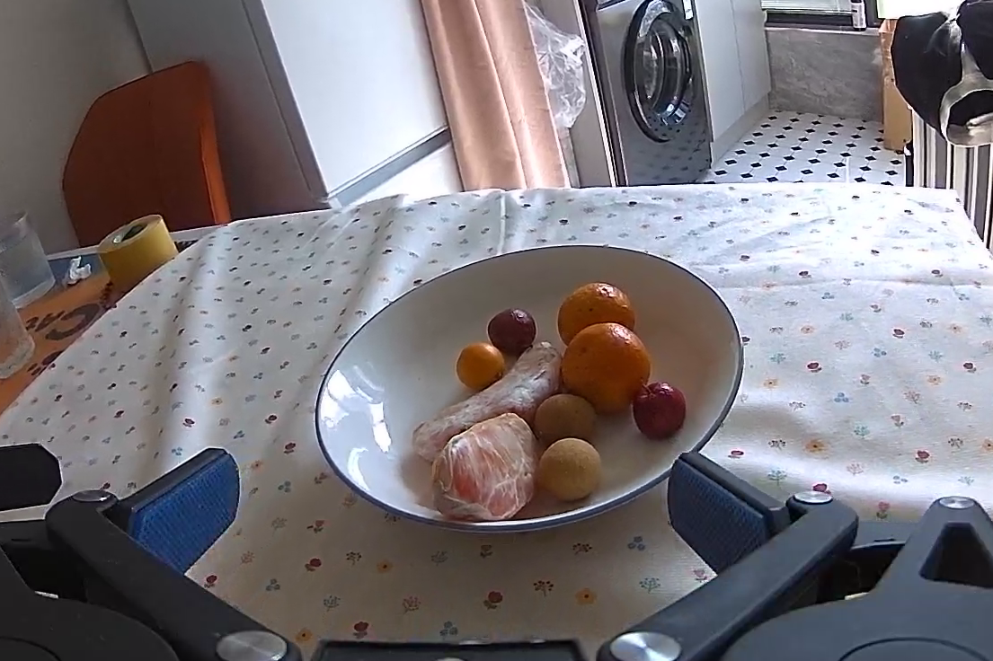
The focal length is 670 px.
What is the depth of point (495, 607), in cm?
24.7
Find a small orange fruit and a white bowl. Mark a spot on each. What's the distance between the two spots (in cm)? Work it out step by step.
Small orange fruit: pixel (607, 365), depth ≈ 30.3 cm
White bowl: pixel (393, 376), depth ≈ 37.0 cm
Offset in the image plane ≈ 10.5 cm
Depth offset = 37.0 - 30.3 = 6.7 cm
Total distance = sqrt(offset in the image plane^2 + depth offset^2) = sqrt(10.5^2 + 6.7^2) = 12.5 cm
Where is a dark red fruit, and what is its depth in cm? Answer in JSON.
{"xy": [657, 409], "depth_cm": 28.8}
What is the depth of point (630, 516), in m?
0.267
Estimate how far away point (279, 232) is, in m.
0.657
